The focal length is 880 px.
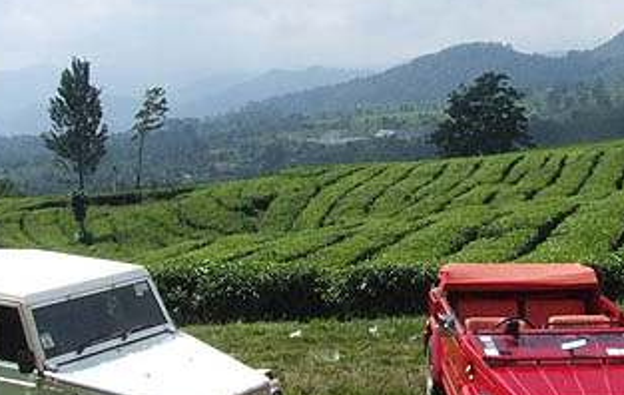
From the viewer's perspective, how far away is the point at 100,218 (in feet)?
181

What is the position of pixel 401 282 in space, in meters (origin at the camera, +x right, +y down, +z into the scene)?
(1.53, 1.45, 14.85)

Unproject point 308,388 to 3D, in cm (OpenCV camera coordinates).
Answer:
(-4, 222, 1020)

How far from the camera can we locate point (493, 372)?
23.0 feet

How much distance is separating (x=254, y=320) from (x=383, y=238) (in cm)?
783

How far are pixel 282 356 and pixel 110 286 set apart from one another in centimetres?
415

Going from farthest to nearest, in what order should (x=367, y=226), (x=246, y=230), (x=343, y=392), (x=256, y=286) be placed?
(x=246, y=230) > (x=367, y=226) > (x=256, y=286) > (x=343, y=392)

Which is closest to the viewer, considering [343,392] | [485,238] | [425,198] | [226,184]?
[343,392]

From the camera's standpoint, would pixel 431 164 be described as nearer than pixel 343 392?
No

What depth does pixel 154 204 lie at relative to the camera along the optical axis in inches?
2241

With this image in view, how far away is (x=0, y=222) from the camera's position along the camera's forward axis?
55.0 meters

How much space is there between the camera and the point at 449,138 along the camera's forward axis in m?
78.3

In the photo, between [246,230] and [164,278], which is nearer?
[164,278]

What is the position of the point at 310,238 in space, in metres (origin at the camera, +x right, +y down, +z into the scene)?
(-0.03, 1.15, 24.72)

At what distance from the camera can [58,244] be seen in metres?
46.9

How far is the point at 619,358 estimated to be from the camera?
7.08m

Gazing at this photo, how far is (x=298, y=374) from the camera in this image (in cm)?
1096

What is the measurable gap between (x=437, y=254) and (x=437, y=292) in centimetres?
1031

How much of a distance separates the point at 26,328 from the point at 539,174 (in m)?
33.8

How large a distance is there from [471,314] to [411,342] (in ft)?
10.6

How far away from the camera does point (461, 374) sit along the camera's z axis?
311 inches

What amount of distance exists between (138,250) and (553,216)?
2559 centimetres

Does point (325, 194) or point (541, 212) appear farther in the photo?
point (325, 194)
